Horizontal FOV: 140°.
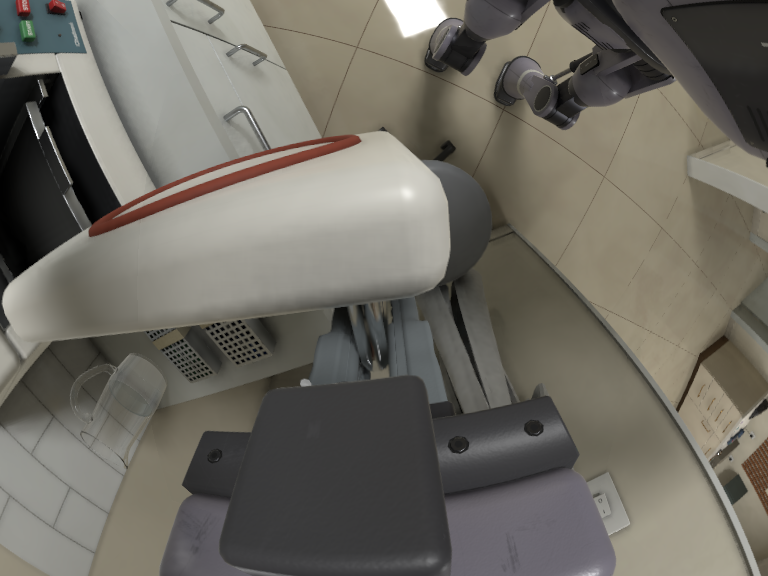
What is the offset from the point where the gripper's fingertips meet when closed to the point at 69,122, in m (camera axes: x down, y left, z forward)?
(-0.211, 0.370, 0.040)

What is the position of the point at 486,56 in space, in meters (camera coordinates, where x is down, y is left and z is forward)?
(-0.896, -0.397, 0.939)

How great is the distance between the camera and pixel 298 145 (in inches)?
8.97

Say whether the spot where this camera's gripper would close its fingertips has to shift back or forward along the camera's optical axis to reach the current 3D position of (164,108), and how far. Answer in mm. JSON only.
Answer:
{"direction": "forward", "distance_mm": 129}

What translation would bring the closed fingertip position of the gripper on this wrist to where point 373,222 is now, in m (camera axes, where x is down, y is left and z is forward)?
(-0.030, 0.000, -0.082)

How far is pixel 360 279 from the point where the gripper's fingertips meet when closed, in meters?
0.08

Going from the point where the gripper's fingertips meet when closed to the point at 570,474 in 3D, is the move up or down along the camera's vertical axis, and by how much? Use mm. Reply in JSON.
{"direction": "down", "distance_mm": 23}

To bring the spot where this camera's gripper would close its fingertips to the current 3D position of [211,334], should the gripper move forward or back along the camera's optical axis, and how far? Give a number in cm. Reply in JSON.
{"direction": "forward", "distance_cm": 27.7}

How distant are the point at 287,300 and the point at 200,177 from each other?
0.18 metres

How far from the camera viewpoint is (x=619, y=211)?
126.9 centimetres

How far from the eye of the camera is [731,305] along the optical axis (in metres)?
1.69

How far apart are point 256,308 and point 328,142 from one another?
0.536 feet

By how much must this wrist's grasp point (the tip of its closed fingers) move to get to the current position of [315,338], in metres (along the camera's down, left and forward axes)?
(0.064, 0.104, 0.320)

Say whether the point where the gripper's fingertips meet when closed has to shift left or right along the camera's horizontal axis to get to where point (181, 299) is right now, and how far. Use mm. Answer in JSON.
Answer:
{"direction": "left", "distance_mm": 61}

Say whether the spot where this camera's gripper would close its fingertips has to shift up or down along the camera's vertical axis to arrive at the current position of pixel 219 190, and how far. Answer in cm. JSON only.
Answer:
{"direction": "up", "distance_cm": 4.8}

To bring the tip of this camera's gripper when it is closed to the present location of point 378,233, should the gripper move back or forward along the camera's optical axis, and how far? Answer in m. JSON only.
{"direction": "back", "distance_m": 0.081}

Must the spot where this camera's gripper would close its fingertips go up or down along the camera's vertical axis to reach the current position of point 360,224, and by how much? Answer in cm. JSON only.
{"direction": "up", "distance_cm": 3.0}

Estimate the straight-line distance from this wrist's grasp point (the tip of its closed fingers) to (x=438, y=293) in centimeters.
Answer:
65.6

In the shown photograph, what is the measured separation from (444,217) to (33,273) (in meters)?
0.19

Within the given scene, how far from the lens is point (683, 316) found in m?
1.68
